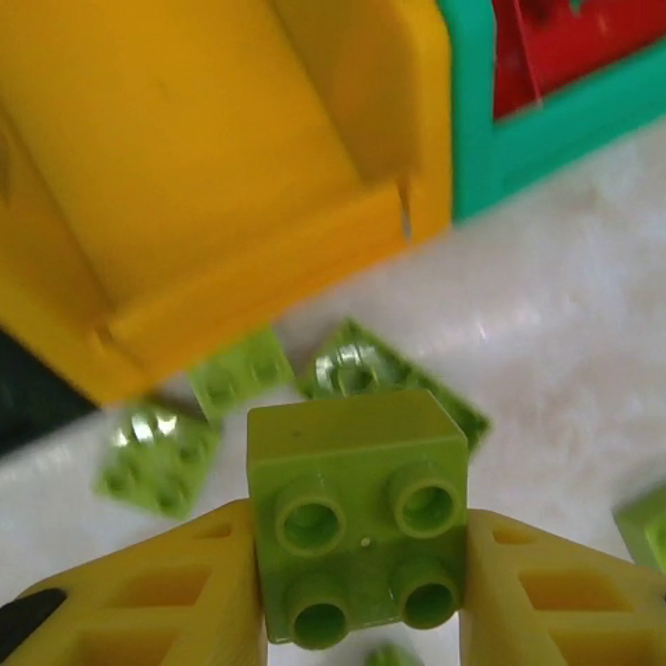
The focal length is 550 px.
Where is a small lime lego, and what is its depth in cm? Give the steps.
Location: (154, 471)
Endpoints: (141, 506), (175, 409)
Apparent size = sqrt((175 - 141)**2 + (506 - 409)**2) = 103 px
Physical size ~ 3.2 cm
Depth = focal length * physical size / apparent size = 550 * 3.2 / 103 = 17.1 cm
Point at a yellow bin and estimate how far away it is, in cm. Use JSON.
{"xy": [154, 172], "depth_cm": 18.5}
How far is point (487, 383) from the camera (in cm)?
21.2
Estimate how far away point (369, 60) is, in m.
0.147
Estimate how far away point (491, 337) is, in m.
0.213
